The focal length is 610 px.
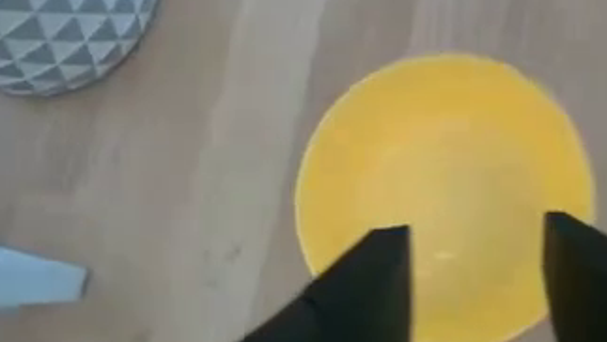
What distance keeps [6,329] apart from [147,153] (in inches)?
4.31

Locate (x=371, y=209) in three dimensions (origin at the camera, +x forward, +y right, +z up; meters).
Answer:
(0.280, 0.032, -0.017)

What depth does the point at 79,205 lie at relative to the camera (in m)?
0.338

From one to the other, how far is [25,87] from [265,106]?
0.118m

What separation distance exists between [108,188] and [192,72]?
0.241ft

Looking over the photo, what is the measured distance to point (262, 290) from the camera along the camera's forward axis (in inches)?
11.82

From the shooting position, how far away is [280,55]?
320 millimetres

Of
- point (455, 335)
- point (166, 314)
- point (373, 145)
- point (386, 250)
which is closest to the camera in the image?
point (386, 250)

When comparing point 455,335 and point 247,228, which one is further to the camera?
point 247,228

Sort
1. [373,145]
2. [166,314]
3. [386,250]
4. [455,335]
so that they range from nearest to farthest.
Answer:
[386,250] → [455,335] → [373,145] → [166,314]

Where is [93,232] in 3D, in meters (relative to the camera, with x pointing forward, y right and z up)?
(0.333, -0.103, -0.030)

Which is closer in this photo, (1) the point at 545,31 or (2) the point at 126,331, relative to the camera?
(1) the point at 545,31

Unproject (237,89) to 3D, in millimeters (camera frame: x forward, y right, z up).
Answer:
(324, -32, 43)

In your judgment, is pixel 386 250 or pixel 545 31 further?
pixel 545 31

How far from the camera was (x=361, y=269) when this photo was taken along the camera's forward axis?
8.4cm

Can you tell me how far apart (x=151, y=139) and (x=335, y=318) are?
0.908 feet

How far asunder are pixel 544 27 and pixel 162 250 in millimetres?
218

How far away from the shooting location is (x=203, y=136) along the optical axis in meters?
0.324

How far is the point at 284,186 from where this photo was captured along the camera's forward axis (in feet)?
1.004

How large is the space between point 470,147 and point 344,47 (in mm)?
85

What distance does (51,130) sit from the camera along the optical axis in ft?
1.156

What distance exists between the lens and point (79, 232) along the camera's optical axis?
335mm

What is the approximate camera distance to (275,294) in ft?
0.978
